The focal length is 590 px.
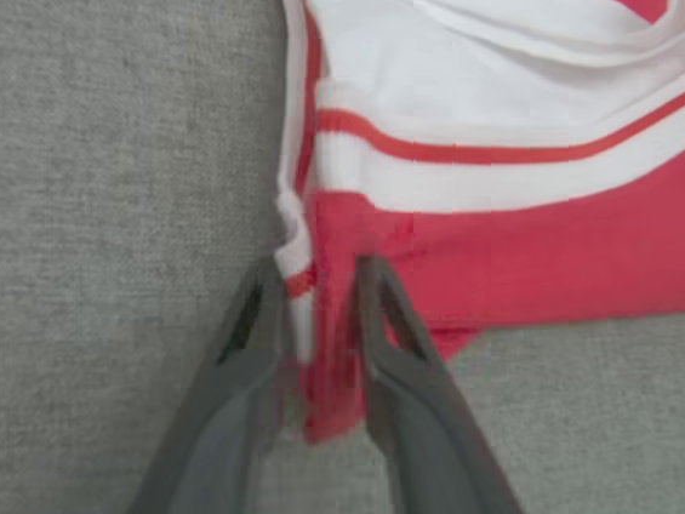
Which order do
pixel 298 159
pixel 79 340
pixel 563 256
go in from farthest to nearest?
pixel 563 256 > pixel 298 159 > pixel 79 340

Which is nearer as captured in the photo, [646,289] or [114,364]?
[114,364]

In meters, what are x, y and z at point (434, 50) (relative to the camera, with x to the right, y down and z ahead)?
(0.022, -0.048, 0.137)

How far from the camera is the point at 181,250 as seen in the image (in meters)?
0.109

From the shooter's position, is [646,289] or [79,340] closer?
[79,340]

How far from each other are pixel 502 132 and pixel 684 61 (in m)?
0.072

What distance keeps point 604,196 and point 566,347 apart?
4.0 cm

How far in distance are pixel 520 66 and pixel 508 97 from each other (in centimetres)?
1.2

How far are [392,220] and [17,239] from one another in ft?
0.222

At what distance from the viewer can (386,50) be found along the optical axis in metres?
0.129

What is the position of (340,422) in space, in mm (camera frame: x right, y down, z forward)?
(0, 30, 109)

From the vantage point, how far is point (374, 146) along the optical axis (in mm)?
120

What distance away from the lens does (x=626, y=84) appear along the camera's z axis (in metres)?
0.162

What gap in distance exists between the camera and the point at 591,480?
14.3 cm

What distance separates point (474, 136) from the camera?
135mm

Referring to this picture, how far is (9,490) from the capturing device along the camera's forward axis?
91 mm

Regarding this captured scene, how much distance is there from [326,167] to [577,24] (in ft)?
0.310

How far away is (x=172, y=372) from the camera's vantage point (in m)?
0.105

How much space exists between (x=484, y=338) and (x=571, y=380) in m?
0.027

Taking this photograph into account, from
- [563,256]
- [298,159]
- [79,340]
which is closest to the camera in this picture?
[79,340]

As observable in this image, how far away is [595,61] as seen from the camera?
0.509ft

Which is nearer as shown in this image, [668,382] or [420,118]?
[420,118]

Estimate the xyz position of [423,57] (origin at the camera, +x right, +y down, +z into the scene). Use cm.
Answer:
(1.9, -4.6, 13.4)
